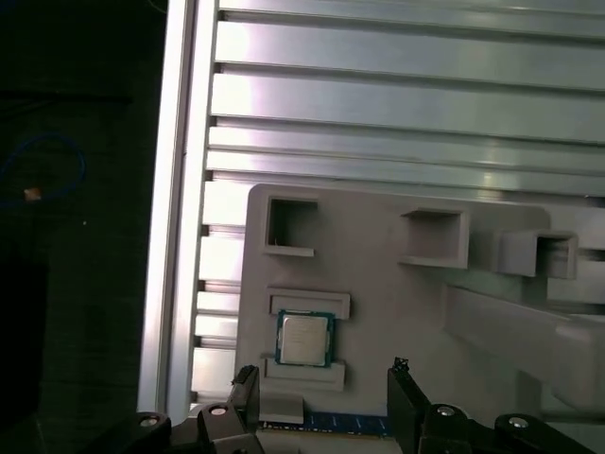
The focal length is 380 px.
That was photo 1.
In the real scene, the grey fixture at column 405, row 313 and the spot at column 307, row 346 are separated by 2.9 inches, point to point.
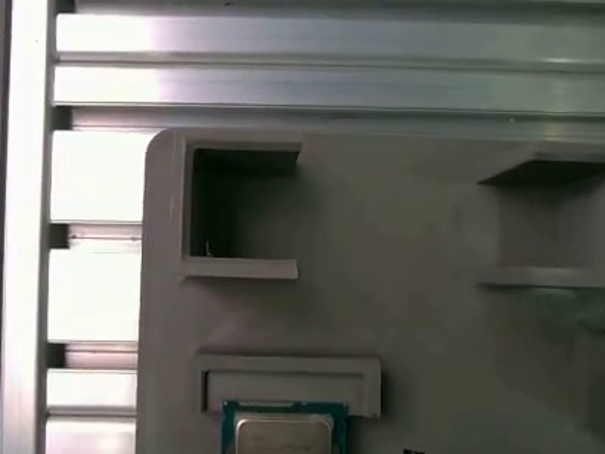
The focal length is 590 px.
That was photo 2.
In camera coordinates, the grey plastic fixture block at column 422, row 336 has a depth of 7.5 inches.
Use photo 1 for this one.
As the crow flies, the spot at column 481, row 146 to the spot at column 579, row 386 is 7.6 inches.
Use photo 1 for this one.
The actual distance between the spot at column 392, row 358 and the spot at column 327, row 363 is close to 1.9 inches.
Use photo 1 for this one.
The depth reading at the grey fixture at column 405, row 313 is 10.4 inches.
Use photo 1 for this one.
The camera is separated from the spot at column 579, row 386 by 5.0 inches.
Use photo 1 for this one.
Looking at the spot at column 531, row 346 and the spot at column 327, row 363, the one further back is the spot at column 327, row 363.
